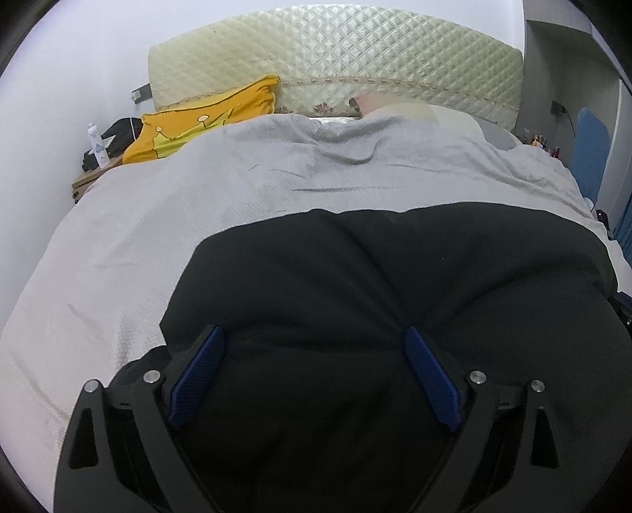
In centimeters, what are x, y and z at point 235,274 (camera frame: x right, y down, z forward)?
(-4.3, 0.8, 13.0)

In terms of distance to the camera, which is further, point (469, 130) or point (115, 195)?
point (469, 130)

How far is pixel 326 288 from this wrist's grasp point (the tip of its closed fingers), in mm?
21

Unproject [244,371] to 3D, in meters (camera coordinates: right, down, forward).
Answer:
(-0.033, 0.054, 0.106)

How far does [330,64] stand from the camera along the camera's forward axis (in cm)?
68.7

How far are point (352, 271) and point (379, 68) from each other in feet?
3.084

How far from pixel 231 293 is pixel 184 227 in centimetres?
25.5

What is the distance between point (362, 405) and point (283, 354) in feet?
0.152

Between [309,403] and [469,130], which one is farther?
[469,130]

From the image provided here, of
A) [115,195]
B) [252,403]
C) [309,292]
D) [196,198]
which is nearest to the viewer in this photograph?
[252,403]

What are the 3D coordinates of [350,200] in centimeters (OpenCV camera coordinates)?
(5.9, -9.3, 37.1)

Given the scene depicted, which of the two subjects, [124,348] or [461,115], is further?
[461,115]

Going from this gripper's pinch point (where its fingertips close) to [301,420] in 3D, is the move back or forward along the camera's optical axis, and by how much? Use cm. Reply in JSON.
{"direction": "back", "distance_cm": 3.6}

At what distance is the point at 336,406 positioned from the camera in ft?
0.323

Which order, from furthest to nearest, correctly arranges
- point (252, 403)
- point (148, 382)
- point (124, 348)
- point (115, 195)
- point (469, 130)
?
point (469, 130), point (115, 195), point (124, 348), point (252, 403), point (148, 382)

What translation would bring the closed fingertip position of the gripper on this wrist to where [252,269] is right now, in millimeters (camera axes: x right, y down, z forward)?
(-33, -29, 1)

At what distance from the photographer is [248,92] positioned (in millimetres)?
678

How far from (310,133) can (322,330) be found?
17.00 inches

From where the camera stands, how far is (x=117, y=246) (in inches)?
12.40

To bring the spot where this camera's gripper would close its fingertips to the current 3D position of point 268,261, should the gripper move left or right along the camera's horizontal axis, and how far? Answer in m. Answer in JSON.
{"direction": "left", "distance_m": 0.024}

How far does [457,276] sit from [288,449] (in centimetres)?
13.0

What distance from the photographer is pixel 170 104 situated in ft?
2.494

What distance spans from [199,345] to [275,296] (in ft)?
0.152

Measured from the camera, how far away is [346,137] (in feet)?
1.489

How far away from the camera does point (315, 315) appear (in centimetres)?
12.0

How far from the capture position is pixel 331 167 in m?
0.429

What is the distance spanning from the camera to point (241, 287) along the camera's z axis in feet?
0.412
